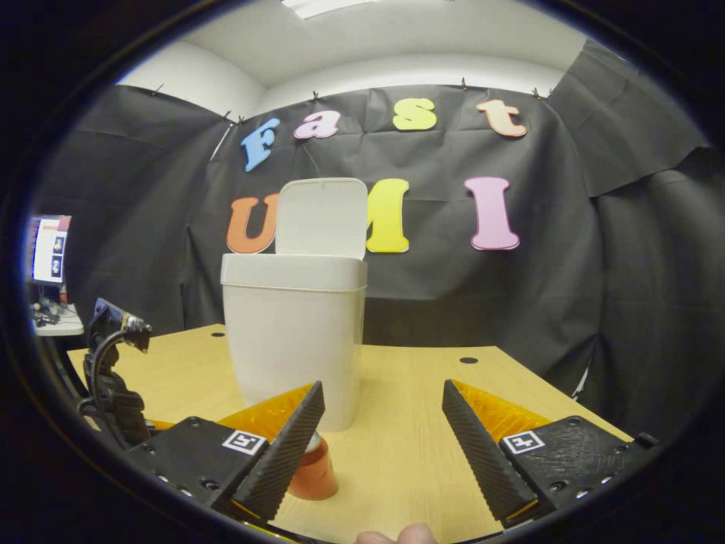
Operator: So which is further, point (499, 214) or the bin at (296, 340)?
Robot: point (499, 214)
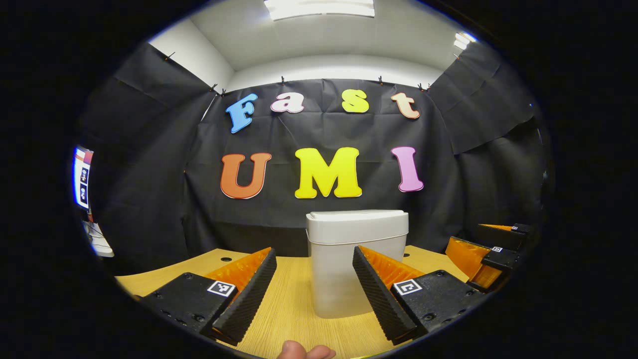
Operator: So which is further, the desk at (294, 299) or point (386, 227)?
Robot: desk at (294, 299)
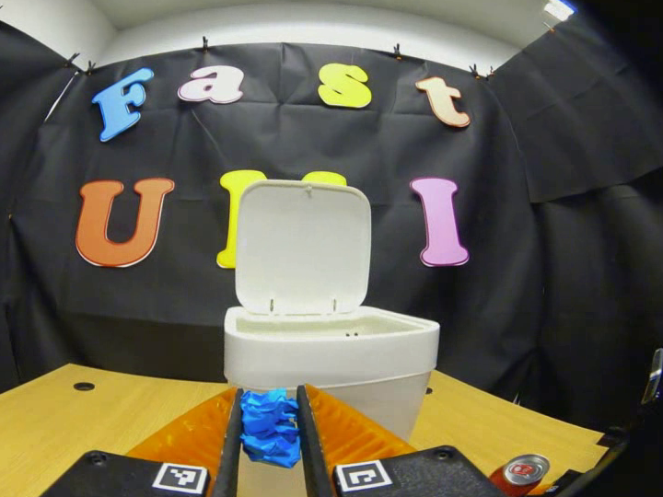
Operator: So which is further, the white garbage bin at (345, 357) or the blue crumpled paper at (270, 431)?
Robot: white garbage bin
